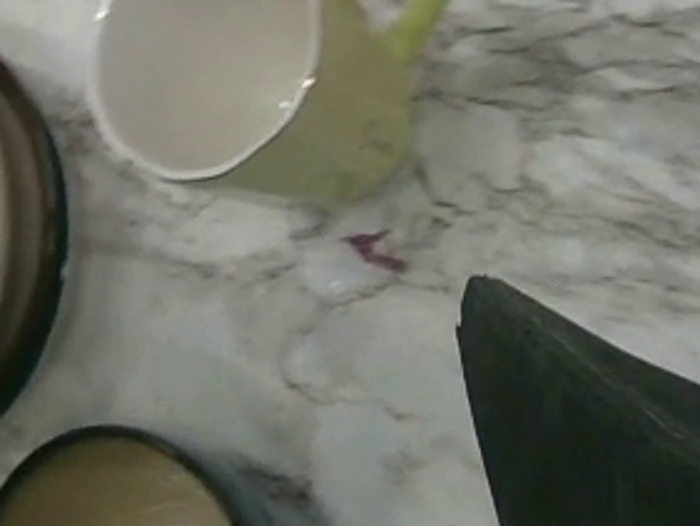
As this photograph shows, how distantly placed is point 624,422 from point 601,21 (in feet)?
0.935

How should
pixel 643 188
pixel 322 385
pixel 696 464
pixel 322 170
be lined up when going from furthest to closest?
pixel 322 385
pixel 643 188
pixel 322 170
pixel 696 464

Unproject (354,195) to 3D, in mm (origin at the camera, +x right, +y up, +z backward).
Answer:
(1, 25, -360)

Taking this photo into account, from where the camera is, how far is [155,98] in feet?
1.008

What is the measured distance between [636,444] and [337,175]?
0.241m

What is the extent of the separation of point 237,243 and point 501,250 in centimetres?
10.8

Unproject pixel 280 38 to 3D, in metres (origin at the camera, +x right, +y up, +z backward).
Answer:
(-0.023, 0.074, -0.321)

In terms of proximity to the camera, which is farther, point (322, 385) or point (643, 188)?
point (322, 385)

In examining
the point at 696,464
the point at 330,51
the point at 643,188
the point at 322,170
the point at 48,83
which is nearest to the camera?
the point at 696,464

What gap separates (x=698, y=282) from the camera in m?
0.335

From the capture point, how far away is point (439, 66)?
0.376 m

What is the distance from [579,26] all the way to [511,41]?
24mm

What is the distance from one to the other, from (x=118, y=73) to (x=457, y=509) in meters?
0.190

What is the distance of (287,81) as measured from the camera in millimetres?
333

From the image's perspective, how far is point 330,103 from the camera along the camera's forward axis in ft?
0.933

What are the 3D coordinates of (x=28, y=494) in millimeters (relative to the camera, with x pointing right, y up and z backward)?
(-119, -86, -357)

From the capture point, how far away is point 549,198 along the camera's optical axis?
0.356 metres

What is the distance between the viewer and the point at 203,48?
31.9cm

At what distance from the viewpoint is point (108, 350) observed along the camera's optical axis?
0.422 metres

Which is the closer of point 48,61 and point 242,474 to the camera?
point 242,474

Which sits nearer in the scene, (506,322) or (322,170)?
(506,322)

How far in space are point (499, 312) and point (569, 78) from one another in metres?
0.243

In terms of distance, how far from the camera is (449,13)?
14.82 inches
